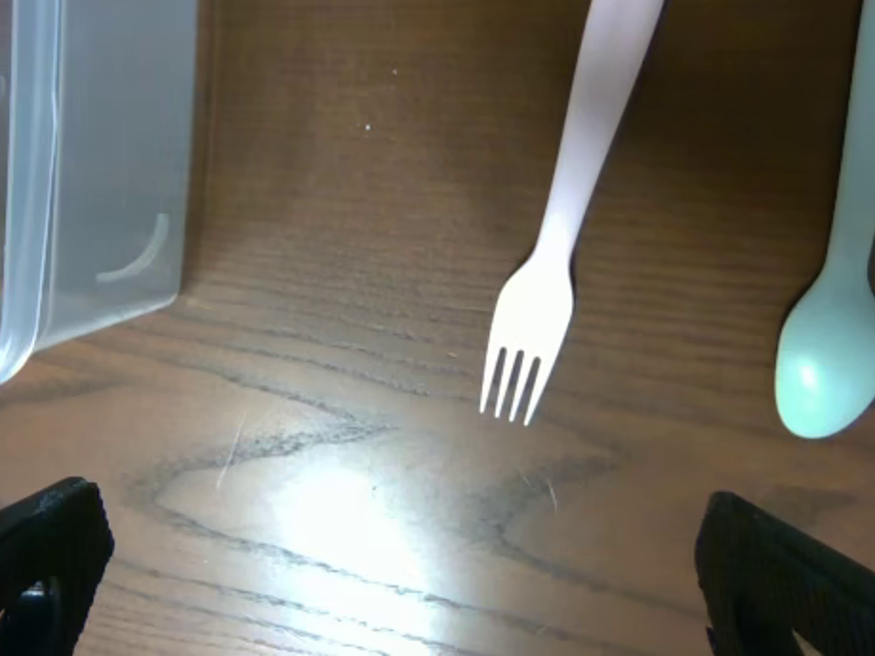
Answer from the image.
Input: Work out how far the gripper fingertips are from the pale green spoon near (837, 342). Measure in millimeters. Use a full sentence.
Output: Right now, the pale green spoon near (837, 342) is 178 millimetres from the gripper tips.
Input: In this picture, the pale pink plastic fork near (532, 315) is left of the gripper or right? Use a full sentence.
Output: Measured against the claw, the pale pink plastic fork near (532, 315) lies right.
Input: how much further forward from the fingertips to the pale pink plastic fork near (532, 315)
Measure in millimeters. Use a full sentence.
Output: The gripper's remaining advance to be level with the pale pink plastic fork near (532, 315) is 126 millimetres.
